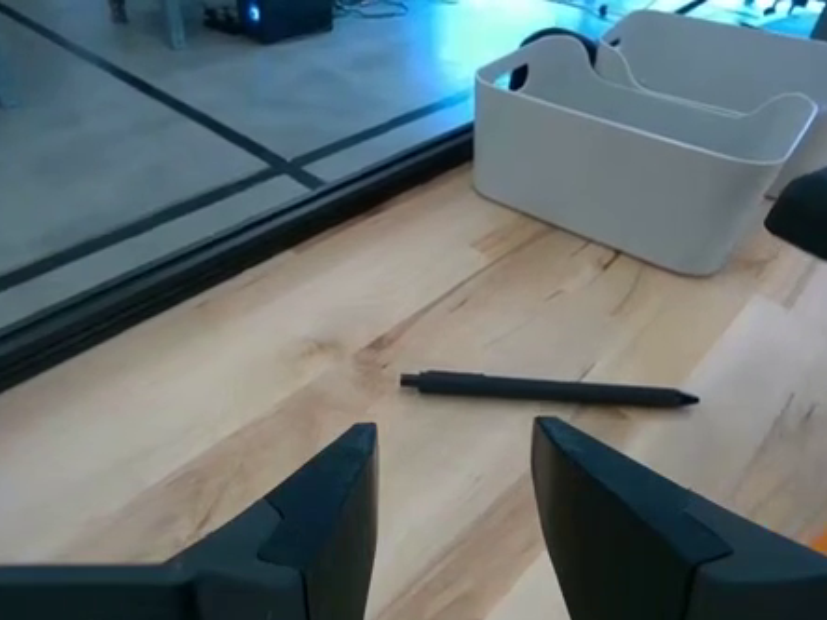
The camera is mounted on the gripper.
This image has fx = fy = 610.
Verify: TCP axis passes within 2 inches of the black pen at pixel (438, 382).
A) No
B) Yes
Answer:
A) No
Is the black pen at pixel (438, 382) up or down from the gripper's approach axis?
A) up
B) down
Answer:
B) down
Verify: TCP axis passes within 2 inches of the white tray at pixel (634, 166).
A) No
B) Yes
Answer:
A) No
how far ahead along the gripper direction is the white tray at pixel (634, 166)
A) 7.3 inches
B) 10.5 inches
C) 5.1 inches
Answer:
B) 10.5 inches
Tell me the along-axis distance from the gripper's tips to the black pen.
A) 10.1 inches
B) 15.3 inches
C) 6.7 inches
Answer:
C) 6.7 inches
